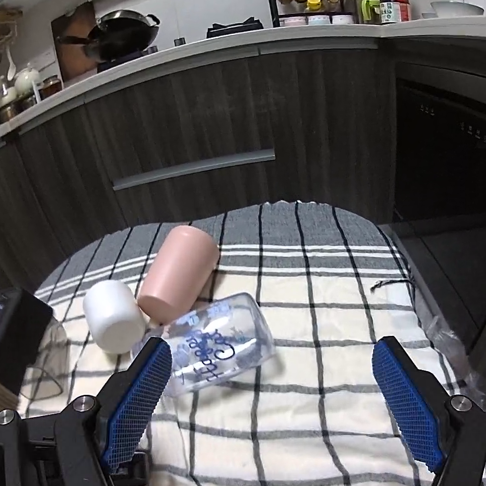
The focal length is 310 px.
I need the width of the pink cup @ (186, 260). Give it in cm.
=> 6.5
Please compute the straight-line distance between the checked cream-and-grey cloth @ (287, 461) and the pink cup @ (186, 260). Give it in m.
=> 0.238
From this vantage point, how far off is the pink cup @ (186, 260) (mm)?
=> 343
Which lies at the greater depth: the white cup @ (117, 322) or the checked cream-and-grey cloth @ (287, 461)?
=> white cup
